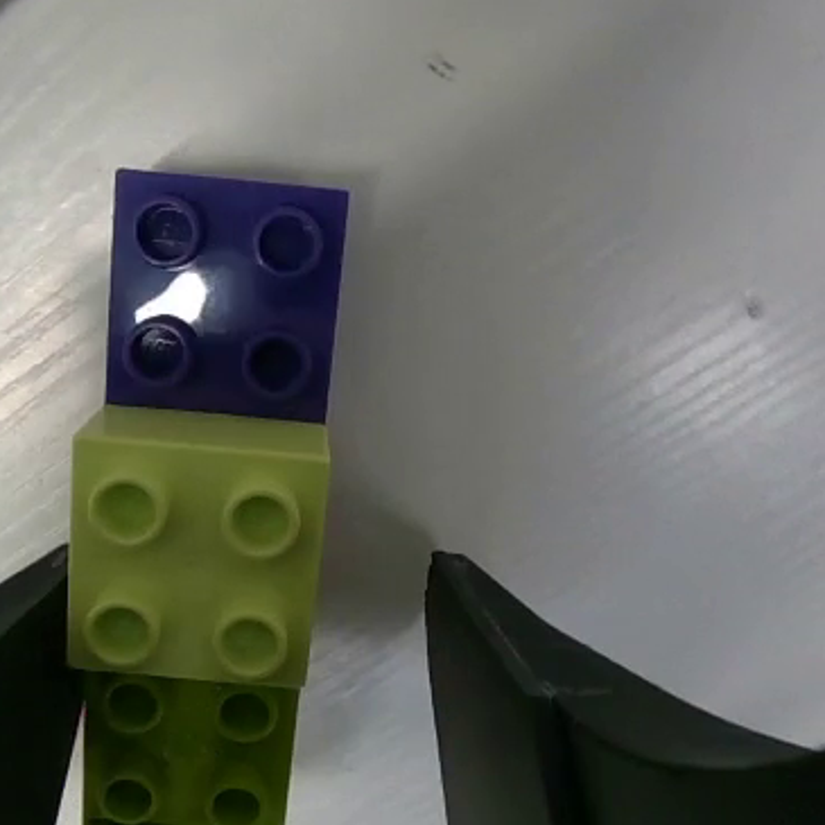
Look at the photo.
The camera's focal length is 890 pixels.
fingers to the purple lego at [224, 265] forward along the approach axis: 1.4 centimetres
hand lateral shift for the lime green lego at [200, 509]: 0.4 centimetres left
